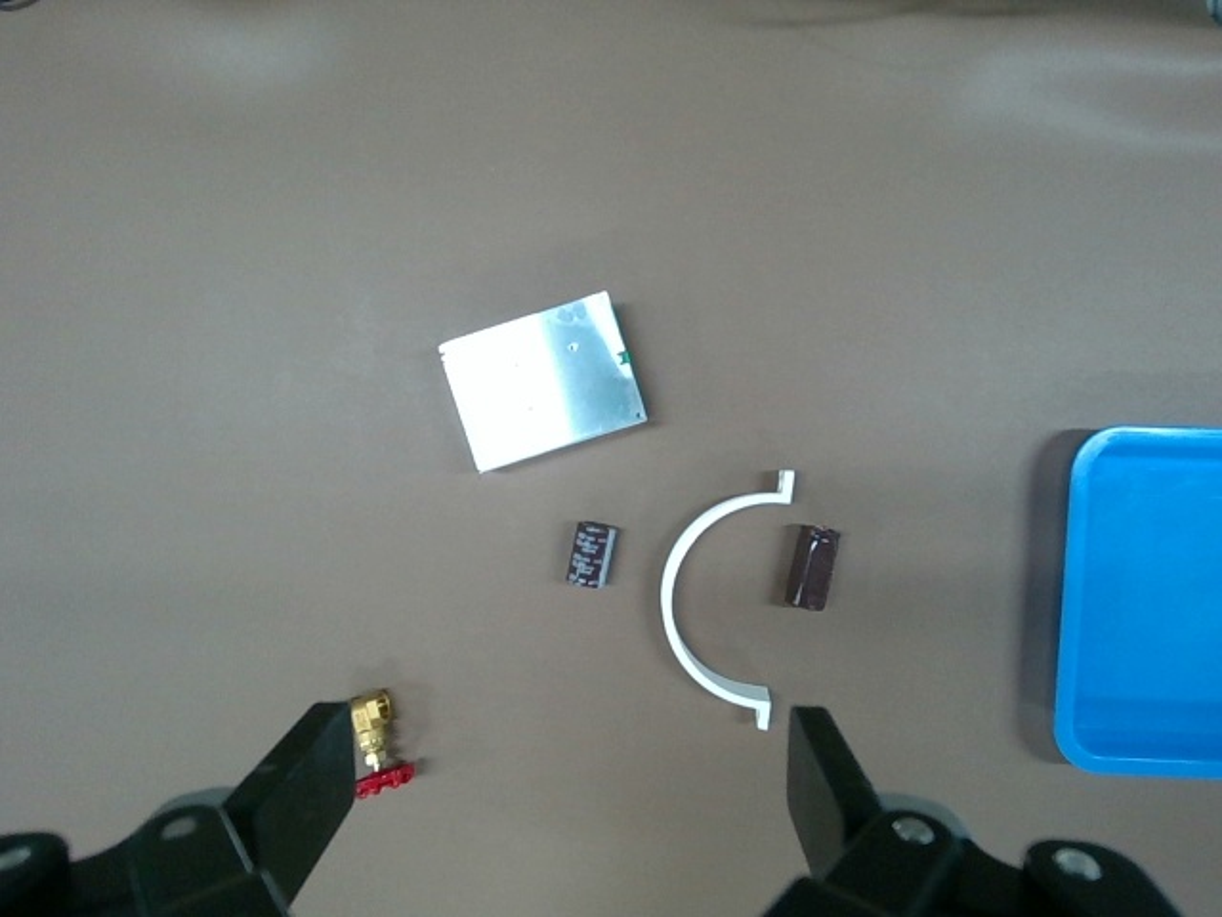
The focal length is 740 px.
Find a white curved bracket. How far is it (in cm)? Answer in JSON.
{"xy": [749, 696], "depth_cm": 56.6}
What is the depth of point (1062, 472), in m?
0.573
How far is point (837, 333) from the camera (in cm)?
57.1
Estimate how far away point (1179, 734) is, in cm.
57.6
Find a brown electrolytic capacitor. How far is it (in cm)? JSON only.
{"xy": [808, 583], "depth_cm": 55.4}
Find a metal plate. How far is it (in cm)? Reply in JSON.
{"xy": [541, 383], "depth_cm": 53.9}
